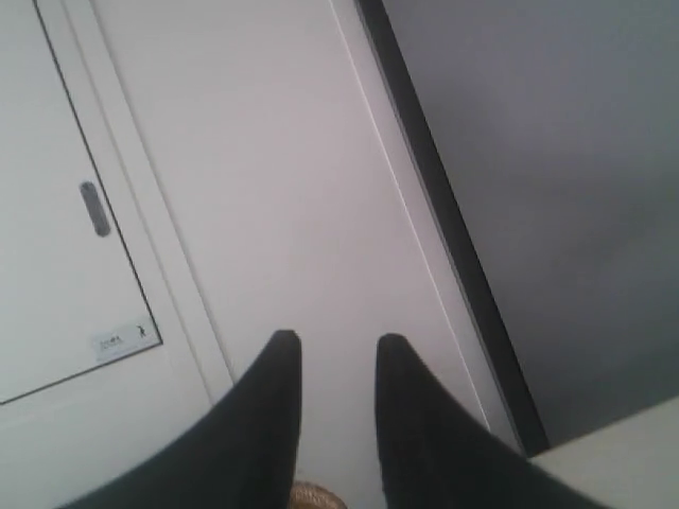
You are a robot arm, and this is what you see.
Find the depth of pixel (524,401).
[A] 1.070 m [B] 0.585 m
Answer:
A
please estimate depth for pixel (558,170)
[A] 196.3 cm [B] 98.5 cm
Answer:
B
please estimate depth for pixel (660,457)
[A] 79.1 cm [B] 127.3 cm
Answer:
A
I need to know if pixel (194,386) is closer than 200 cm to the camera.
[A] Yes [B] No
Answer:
A
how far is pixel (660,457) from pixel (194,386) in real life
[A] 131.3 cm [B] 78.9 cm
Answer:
B
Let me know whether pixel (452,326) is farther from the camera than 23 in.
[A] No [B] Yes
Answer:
B
